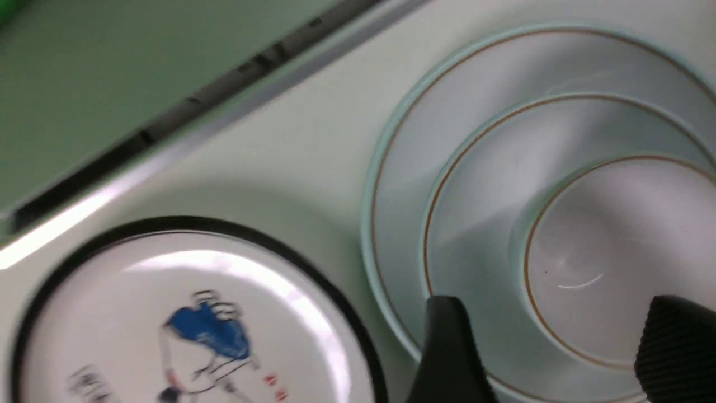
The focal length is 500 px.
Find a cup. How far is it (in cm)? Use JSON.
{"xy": [609, 245], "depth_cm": 23.9}
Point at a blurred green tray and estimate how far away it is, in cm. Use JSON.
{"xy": [139, 95], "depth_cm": 24.0}
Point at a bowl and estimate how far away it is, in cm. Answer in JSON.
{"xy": [470, 241], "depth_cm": 23.8}
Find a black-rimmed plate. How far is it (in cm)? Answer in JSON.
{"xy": [223, 335], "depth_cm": 25.0}
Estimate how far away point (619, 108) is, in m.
0.233
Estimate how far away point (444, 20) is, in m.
0.237
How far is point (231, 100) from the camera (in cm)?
24.1
